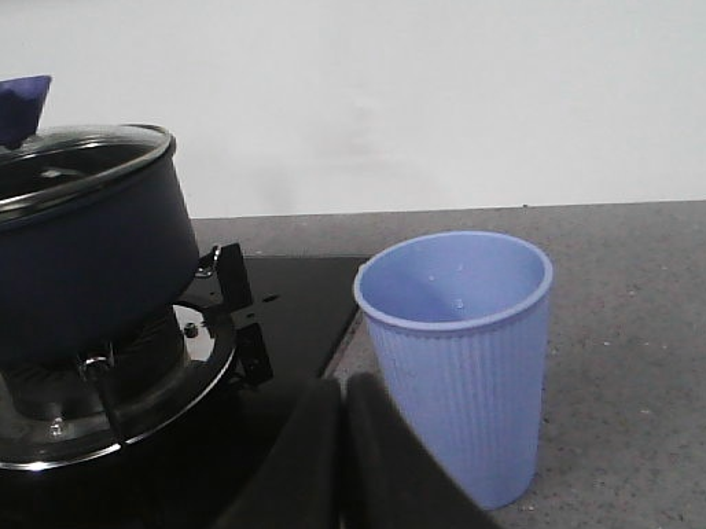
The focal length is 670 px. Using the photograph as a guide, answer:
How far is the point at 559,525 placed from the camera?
0.957 feet

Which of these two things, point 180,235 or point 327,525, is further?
point 180,235

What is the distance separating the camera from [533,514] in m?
0.299

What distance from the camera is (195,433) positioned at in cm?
38.0

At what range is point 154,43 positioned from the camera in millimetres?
618

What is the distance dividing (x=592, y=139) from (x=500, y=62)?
0.101 m

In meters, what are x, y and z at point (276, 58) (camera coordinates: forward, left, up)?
(0.596, 0.068, 0.184)

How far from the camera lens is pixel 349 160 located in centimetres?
62.5

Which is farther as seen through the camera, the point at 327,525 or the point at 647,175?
the point at 647,175

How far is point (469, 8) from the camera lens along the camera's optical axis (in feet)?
1.780

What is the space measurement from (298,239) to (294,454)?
51.8 cm

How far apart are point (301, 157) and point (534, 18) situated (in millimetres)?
238

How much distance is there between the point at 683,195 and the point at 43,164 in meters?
0.493

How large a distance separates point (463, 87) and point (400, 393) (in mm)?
364

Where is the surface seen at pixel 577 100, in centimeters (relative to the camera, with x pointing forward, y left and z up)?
(55.5, -18.5, 13.5)

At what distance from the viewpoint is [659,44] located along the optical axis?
52.3 centimetres

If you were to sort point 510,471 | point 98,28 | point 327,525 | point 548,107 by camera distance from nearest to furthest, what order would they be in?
1. point 327,525
2. point 510,471
3. point 548,107
4. point 98,28

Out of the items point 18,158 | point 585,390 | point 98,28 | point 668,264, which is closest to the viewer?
point 585,390

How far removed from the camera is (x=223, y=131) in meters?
0.643

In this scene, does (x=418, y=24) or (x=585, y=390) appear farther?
(x=418, y=24)

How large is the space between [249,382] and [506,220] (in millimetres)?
267

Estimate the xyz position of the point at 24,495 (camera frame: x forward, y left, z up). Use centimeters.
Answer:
(35.7, 17.2, -12.1)

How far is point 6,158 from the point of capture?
41.4cm
